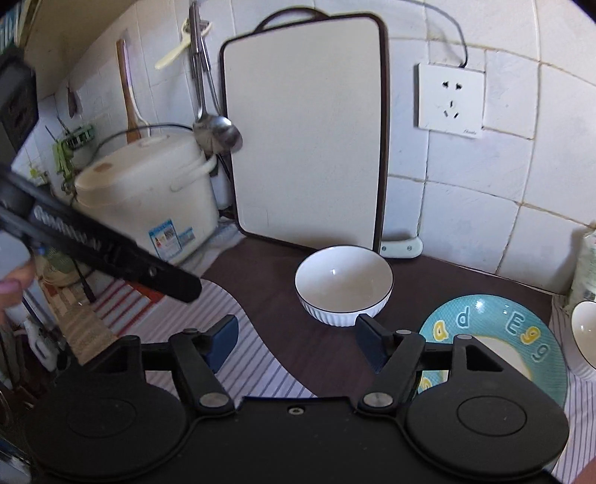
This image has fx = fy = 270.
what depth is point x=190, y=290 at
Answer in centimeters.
16.3 cm
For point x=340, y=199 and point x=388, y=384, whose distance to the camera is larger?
Point x=340, y=199
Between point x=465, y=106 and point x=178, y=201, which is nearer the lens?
Point x=465, y=106
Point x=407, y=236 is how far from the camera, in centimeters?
43.0 cm
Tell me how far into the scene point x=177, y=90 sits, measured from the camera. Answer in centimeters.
46.9 cm
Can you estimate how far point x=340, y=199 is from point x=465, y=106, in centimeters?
22.5 cm
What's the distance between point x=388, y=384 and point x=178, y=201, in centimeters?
44.1 cm
